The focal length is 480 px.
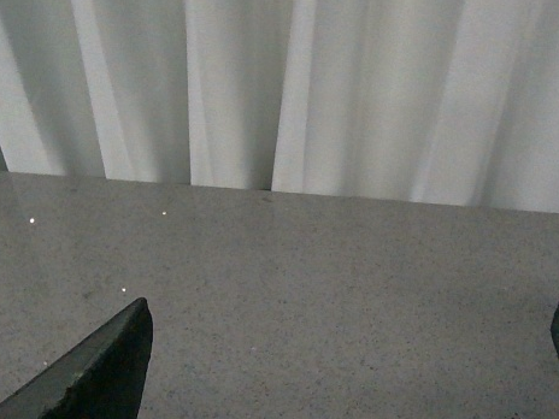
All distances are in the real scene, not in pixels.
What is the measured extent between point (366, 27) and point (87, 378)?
1.878 feet

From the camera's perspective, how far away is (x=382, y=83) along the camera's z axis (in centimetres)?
61.7

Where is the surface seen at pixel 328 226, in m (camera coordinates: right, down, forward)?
(0.064, 0.023, 0.629)

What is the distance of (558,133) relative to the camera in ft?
1.954

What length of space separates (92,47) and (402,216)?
457 millimetres

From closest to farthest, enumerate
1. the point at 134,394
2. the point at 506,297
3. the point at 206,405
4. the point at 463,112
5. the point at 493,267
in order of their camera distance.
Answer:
the point at 134,394 < the point at 206,405 < the point at 506,297 < the point at 493,267 < the point at 463,112

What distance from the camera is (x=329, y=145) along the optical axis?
2.156ft

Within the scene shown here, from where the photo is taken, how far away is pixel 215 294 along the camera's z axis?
51.6cm

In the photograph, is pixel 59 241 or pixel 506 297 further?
pixel 59 241

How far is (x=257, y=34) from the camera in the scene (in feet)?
2.006

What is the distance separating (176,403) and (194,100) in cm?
39.0

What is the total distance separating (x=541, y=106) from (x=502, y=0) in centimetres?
14.8

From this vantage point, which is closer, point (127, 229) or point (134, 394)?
point (134, 394)

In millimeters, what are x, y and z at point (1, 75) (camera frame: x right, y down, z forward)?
(-374, -181, 663)

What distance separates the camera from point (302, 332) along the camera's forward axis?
0.465 meters

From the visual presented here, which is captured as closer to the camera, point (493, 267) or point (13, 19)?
point (493, 267)

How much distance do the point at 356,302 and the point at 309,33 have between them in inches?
12.38

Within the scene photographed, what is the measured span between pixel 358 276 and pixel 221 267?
0.157 metres

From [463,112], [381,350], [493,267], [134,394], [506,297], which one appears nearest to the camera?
[134,394]

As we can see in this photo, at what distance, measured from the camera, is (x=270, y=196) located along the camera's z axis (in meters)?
0.701

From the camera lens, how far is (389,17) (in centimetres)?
57.0

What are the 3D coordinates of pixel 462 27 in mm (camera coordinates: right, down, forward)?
(207, -207, 534)

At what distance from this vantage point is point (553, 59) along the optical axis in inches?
21.69
